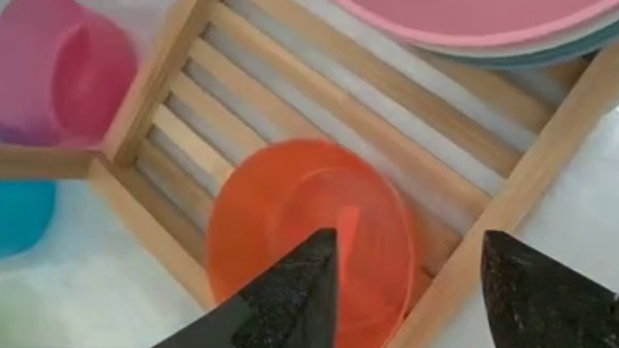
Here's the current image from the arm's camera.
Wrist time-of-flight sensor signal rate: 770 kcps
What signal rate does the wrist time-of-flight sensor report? The wrist time-of-flight sensor reports a signal rate of 770 kcps.
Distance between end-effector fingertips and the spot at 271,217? 0.211 meters
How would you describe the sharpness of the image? Somewhat blurry
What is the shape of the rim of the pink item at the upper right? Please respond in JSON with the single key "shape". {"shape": "round"}
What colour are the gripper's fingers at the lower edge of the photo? Black
